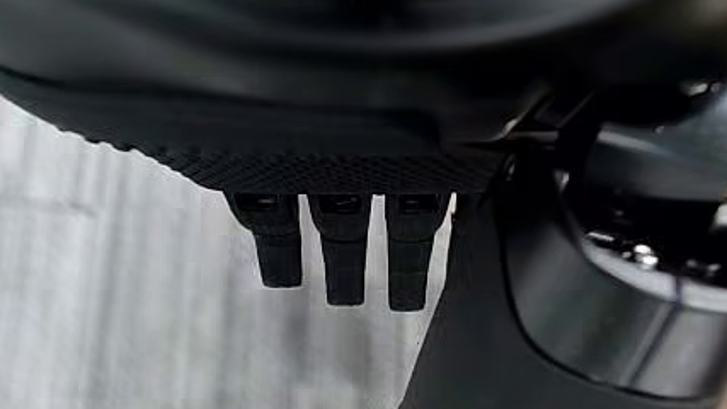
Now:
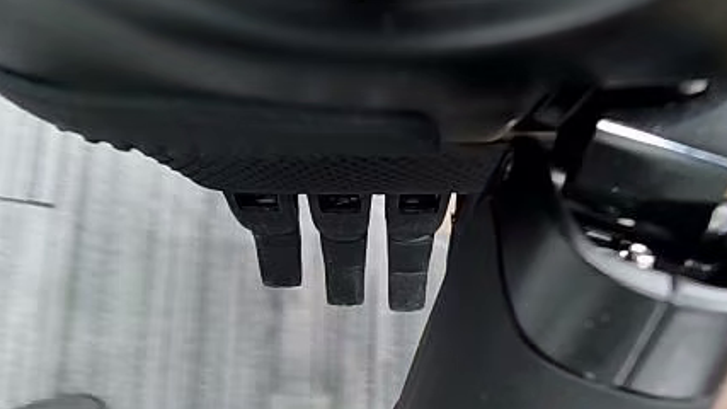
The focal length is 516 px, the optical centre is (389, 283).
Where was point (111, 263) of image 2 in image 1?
[145, 262]
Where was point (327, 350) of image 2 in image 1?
[353, 345]
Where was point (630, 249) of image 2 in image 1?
on the gripper
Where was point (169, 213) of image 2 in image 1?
[198, 215]
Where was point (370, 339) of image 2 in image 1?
[397, 334]
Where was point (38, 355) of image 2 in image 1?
[77, 348]
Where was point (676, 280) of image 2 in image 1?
on the gripper
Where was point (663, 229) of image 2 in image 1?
on the gripper
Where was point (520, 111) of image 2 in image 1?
on the gripper
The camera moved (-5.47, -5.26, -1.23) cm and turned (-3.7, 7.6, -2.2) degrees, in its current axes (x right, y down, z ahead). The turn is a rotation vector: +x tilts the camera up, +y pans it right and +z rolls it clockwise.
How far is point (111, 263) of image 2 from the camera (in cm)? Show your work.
In image 1: (145, 262)
Lens distortion: small
Without the rotation = (145, 262) rotated by (3.7, -7.6, 2.2) degrees = (55, 214)
Shift in x = 55 - 111 = -56 px
Pixels from centre = 55 - 389 = -334 px
Depth = (focal length · move right - pixels from centre · move ahead) / shift = (516 · (-5.47) - (-334) · (-1.23)) / (-56) = (-2822.52 - 410.82) / (-56) = -3233.34 / (-56) = 57.7 cm
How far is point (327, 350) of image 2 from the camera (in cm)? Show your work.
In image 1: (353, 345)
Lens distortion: small
Without the rotation = (353, 345) rotated by (3.7, -7.6, 2.2) degrees = (282, 309)
Shift in x = 282 - 327 = -45 px
Pixels from centre = 282 - 389 = -107 px
Depth = (focal length · move right - pixels from centre · move ahead) / shift = (516 · (-5.47) - (-107) · (-1.23)) / (-45) = (-2822.52 - 131.61) / (-45) = -2954.13 / (-45) = 65.6 cm
